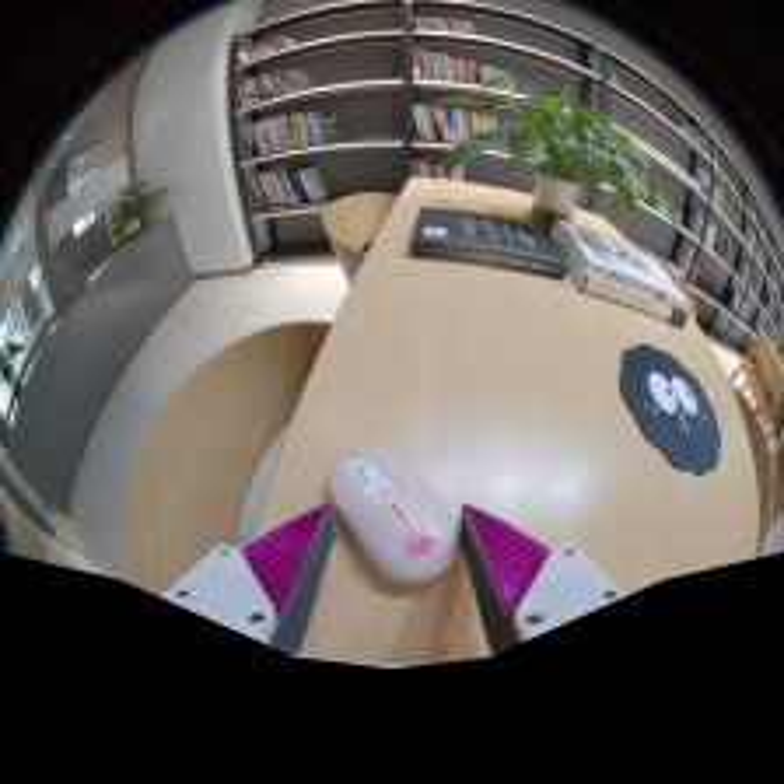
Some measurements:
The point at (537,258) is 2.8 centimetres above the tabletop.
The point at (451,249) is 2.1 centimetres above the tabletop.
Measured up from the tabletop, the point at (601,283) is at 2.4 centimetres.
